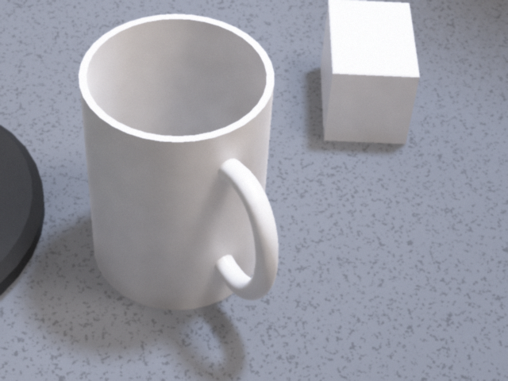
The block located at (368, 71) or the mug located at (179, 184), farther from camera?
The block
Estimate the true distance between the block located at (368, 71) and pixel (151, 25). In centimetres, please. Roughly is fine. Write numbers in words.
Thirteen centimetres
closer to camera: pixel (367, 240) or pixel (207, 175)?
Pixel (207, 175)
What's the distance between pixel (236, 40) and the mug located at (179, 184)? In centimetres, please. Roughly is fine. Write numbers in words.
Eight centimetres
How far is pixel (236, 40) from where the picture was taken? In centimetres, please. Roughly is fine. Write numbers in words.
Forty-nine centimetres
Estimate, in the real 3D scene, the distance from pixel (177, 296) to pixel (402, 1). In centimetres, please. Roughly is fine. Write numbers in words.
Twenty-eight centimetres
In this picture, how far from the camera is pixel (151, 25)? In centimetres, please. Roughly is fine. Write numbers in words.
Fifty centimetres
